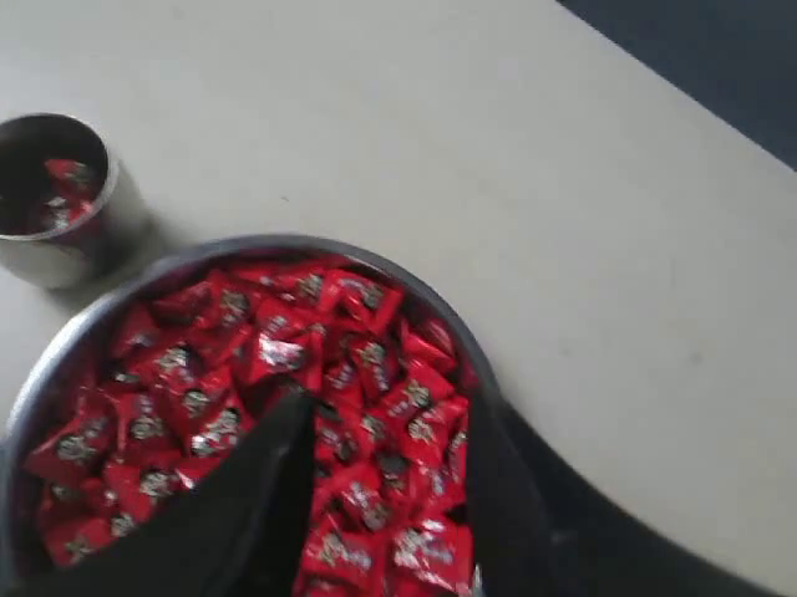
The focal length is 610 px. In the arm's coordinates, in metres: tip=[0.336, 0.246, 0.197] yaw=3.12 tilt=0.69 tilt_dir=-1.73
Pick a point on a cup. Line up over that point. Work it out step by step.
Cup: pixel (56, 200)
Going straight down, the gripper lands at: (339, 462)
Error right in the picture ≈ -0.146 m
Error up in the picture ≈ 0.121 m
Picture right, in the arm's axes = (cos(yaw), sin(yaw)) = (cos(3.12), sin(3.12)) = (-1.000, 0.022)
Picture up, in the arm's axes = (-sin(yaw), cos(yaw)) = (-0.022, -1.000)
Move = error right × picture right + error up × picture up = -0.146 × (-1.000, 0.022) + 0.121 × (-0.022, -1.000) = (0.143, -0.124) m
Target = tip + move = (0.336, 0.246) + (0.143, -0.124) = (0.479, 0.122) m
Distance to move = √(0.143² + (-0.124)²) = 0.189 m
Lined up before the move (within 0.02 m)? 0.189 ≥ 0.02, so no
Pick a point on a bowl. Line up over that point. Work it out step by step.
Bowl: pixel (75, 342)
Going straight down, the gripper lands at: (339, 462)
Error right in the picture ≈ -0.125 m
Error up in the picture ≈ 0.050 m
Picture right, in the arm's axes = (cos(yaw), sin(yaw)) = (cos(3.12), sin(3.12)) = (-1.000, 0.022)
Picture up, in the arm's axes = (-sin(yaw), cos(yaw)) = (-0.022, -1.000)
Move = error right × picture right + error up × picture up = -0.125 × (-1.000, 0.022) + 0.050 × (-0.022, -1.000) = (0.124, -0.053) m
Target = tip + move = (0.336, 0.246) + (0.124, -0.053) = (0.460, 0.193) m
Distance to move = √(0.124² + (-0.053)²) = 0.135 m
Lined up before the move (within 0.02 m)? 0.135 ≥ 0.02, so no
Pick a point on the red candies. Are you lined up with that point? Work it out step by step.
Red candies: pixel (375, 374)
Going straight down, the gripper lands at: (339, 462)
Error right in the picture ≈ 0.017 m
Error up in the picture ≈ 0.043 m
Picture right, in the arm's axes = (cos(yaw), sin(yaw)) = (cos(3.12), sin(3.12)) = (-1.000, 0.022)
Picture up, in the arm's axes = (-sin(yaw), cos(yaw)) = (-0.022, -1.000)
Move = error right × picture right + error up × picture up = 0.017 × (-1.000, 0.022) + 0.043 × (-0.022, -1.000) = (-0.018, -0.043) m
Target = tip + move = (0.336, 0.246) + (-0.018, -0.043) = (0.318, 0.203) m
Distance to move = √((-0.018)² + (-0.043)²) = 0.047 m
Lined up (within 0.02 m)? 0.047 ≥ 0.02, so no
